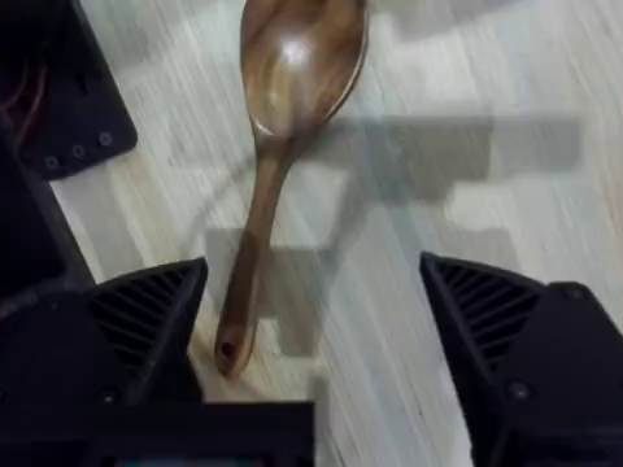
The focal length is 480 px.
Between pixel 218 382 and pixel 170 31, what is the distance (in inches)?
8.78

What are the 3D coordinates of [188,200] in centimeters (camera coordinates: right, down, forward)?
(-7.6, -2.1, 29.4)

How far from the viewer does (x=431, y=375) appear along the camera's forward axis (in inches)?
11.73

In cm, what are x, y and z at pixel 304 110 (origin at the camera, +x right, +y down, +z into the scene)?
(-0.4, -6.6, 25.3)

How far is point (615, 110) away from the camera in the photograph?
0.820 ft

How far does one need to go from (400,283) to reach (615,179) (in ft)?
0.424

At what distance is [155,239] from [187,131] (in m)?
0.072

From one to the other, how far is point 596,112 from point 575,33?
0.042 meters

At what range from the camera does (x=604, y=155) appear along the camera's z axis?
256mm

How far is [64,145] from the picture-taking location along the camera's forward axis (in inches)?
11.28

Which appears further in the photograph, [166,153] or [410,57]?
[166,153]

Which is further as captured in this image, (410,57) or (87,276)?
(87,276)

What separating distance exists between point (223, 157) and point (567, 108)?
0.632 ft

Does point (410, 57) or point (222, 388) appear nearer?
point (410, 57)

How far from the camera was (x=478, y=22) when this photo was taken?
0.816ft

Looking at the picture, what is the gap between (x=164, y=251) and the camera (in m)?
0.304

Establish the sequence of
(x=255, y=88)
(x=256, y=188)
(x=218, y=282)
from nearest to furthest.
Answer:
1. (x=255, y=88)
2. (x=256, y=188)
3. (x=218, y=282)

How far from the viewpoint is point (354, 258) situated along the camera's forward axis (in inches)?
11.32

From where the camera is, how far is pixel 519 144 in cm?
26.0

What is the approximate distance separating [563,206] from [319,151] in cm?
13.9

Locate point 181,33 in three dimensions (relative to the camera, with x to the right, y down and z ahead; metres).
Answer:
(-0.075, -0.116, 0.271)

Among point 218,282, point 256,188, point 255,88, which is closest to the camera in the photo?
point 255,88

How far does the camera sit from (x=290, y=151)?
26.5cm
